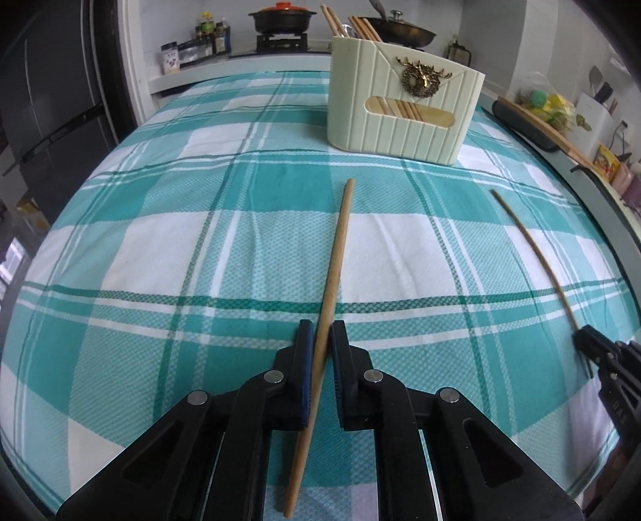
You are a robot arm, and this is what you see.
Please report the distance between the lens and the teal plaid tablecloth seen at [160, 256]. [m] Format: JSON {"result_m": 0.151}
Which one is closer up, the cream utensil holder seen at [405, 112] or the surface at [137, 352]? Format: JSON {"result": "surface at [137, 352]"}
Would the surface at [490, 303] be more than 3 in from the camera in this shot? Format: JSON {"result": true}
